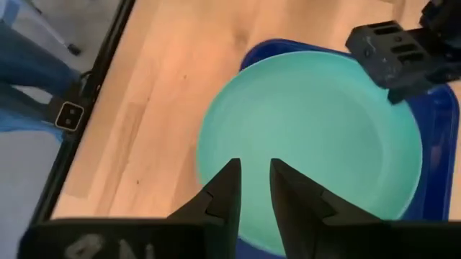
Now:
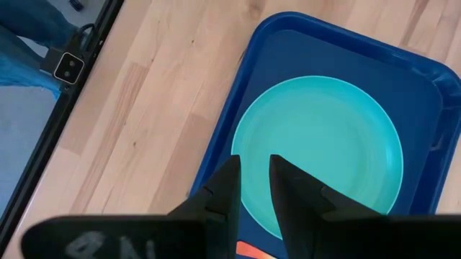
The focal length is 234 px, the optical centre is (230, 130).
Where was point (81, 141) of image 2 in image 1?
[86, 185]
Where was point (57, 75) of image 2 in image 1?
[58, 123]
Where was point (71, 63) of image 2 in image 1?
[71, 111]
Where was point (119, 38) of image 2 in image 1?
[115, 81]
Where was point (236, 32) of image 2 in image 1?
[226, 63]
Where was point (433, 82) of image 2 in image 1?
hidden
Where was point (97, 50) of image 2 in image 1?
[95, 95]
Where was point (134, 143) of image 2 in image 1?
[137, 182]
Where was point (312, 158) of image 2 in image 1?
[315, 177]
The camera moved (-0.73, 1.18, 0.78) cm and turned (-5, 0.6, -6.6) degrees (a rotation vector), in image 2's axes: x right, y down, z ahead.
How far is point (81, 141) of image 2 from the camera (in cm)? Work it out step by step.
Match in image 1: (86, 185)
Lens distortion: small
With the camera's turn undone = (86, 185) rotated by (5, -0.6, 6.6) degrees = (80, 147)
Parallax in y = 147 - 141 = 6 px, too small to triangulate
Estimated depth ≈ 38.5 cm
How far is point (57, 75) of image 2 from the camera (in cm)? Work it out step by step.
Match in image 1: (58, 123)
Lens distortion: small
With the camera's turn undone = (58, 123) rotated by (5, -0.6, 6.6) degrees = (56, 82)
Parallax in y = 82 - 75 = 7 px, too small to triangulate
Estimated depth ≈ 35.1 cm
